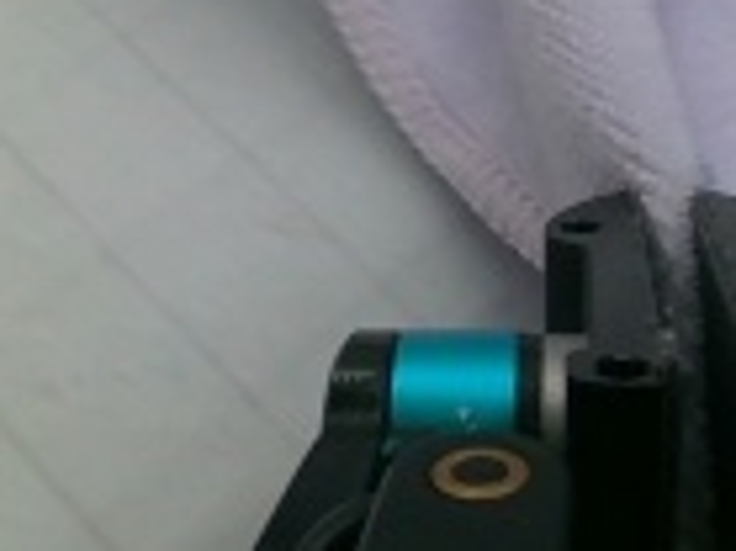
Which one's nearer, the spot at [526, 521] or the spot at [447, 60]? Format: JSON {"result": "spot at [526, 521]"}
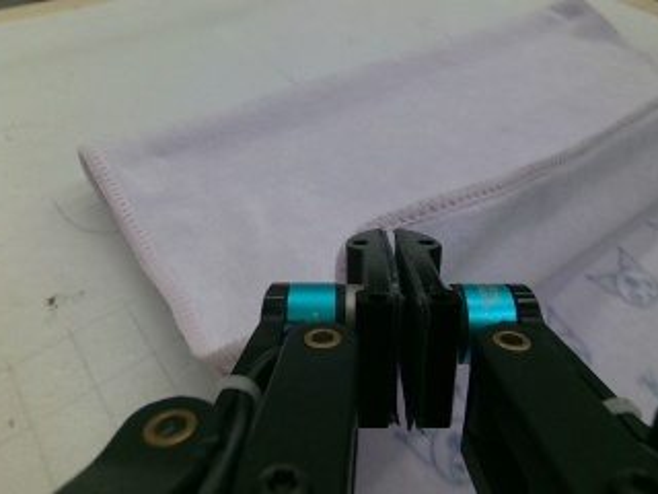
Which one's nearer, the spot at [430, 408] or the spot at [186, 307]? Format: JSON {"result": "spot at [430, 408]"}
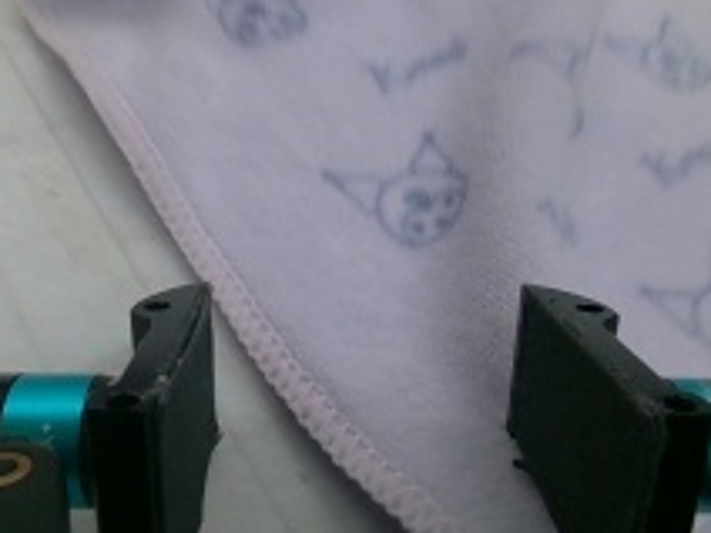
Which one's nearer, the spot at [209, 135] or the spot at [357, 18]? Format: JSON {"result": "spot at [209, 135]"}
